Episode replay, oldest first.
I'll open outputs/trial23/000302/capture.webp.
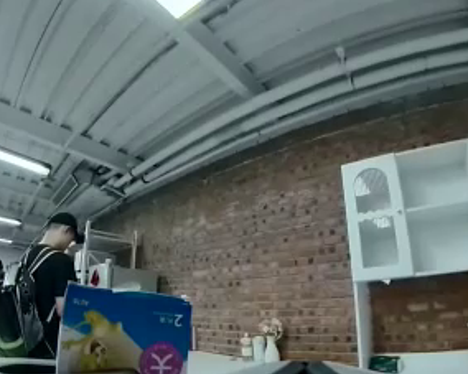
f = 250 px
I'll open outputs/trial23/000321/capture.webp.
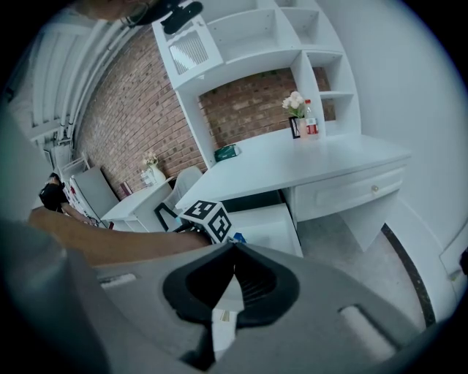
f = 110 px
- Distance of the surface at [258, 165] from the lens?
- around 0.44 metres
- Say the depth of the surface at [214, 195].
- around 0.34 metres
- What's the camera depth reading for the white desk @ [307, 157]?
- around 0.35 metres
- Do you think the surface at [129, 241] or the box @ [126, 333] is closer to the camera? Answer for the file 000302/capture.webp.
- the box @ [126, 333]
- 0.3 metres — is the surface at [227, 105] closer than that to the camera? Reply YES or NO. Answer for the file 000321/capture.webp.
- NO
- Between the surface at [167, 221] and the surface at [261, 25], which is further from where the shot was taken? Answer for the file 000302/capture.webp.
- the surface at [167, 221]
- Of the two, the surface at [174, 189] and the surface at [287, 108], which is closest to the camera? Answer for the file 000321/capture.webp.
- the surface at [287, 108]
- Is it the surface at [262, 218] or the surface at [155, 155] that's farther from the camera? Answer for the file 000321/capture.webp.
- the surface at [155, 155]
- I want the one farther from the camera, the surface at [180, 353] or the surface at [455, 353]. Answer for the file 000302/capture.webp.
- the surface at [455, 353]
